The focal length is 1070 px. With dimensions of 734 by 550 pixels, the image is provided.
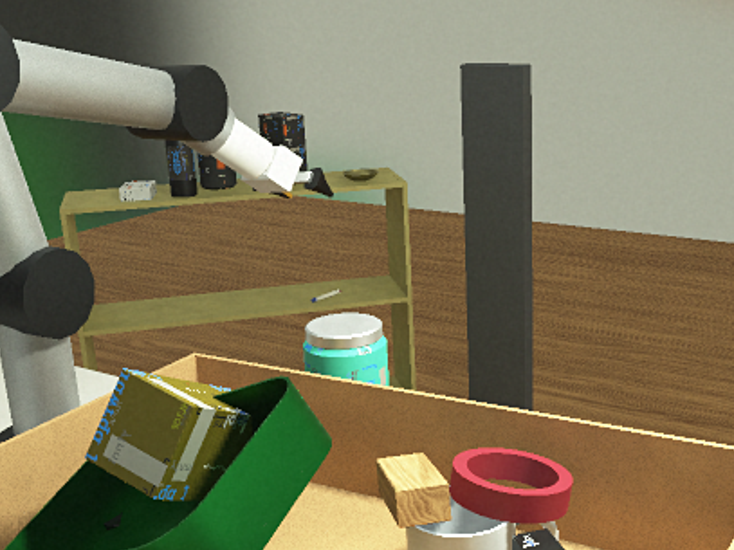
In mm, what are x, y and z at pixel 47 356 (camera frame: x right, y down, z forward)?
(-320, 83, 1104)

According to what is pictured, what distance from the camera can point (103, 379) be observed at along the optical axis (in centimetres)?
140.9

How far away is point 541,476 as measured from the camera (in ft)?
2.889

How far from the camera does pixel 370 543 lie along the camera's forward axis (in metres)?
0.949

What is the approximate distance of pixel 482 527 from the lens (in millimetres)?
884

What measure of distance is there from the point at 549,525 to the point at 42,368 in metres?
0.548

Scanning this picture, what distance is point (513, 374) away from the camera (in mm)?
2943

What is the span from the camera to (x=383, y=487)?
2.792ft

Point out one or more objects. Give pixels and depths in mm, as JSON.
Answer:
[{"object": "bin", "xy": [190, 547], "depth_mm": 681}, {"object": "block", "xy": [413, 489], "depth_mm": 785}]

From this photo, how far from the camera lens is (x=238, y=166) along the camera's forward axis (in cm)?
142.4

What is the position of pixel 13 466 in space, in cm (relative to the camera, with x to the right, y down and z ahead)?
(-30.1, 16.4, 93.2)

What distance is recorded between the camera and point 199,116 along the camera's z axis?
4.384 ft
